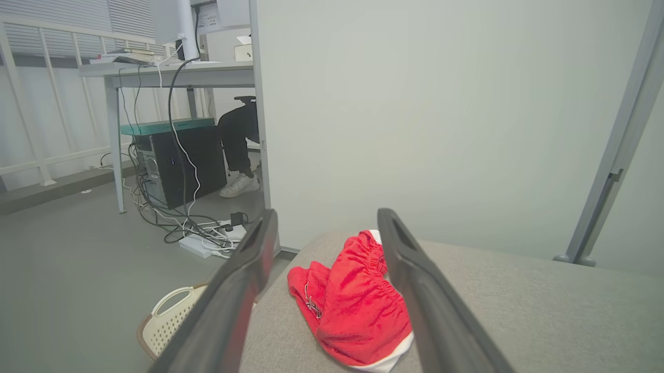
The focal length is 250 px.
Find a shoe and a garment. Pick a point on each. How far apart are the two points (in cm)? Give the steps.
Shoe: pixel (245, 184), depth ≈ 193.8 cm
Garment: pixel (238, 122), depth ≈ 178.2 cm
Gap across the image ≈ 43.1 cm
Depth gap = 193.8 - 178.2 = 15.6 cm
Distance = √(gap across the image² + depth gap²) = √(43.1² + 15.6²) = 45.8 cm
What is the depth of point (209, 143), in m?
1.82
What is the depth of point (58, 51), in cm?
168.7
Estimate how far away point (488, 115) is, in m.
0.65
